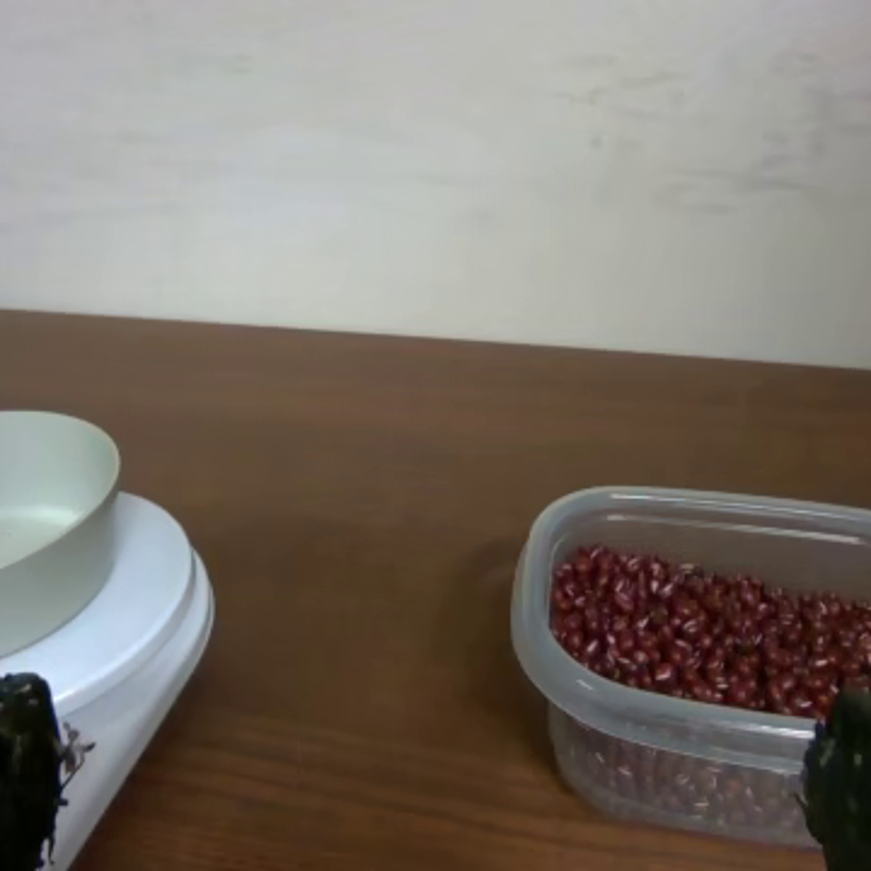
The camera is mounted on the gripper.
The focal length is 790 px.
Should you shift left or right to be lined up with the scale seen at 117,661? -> left
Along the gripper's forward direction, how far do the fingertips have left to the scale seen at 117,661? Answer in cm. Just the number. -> 14.7
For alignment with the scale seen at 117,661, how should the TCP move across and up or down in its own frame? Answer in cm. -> 11.8 left and 11.9 down
